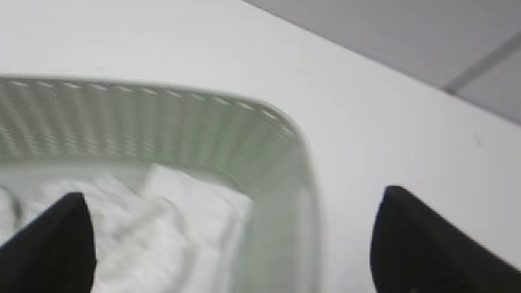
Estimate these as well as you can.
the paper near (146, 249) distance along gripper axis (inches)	5
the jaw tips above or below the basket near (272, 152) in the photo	below
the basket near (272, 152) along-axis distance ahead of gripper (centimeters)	11
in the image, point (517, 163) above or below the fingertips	above
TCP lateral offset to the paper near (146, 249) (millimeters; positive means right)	-46
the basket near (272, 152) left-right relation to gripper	right
